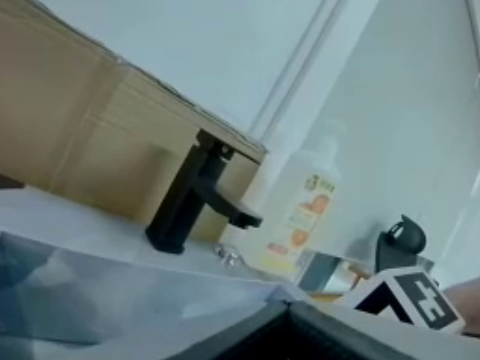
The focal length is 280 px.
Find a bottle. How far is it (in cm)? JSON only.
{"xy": [297, 202], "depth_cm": 47.0}
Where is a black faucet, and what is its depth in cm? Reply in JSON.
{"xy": [195, 189], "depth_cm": 33.5}
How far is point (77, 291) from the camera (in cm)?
25.0
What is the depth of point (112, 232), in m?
0.324
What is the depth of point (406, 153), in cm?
151.6
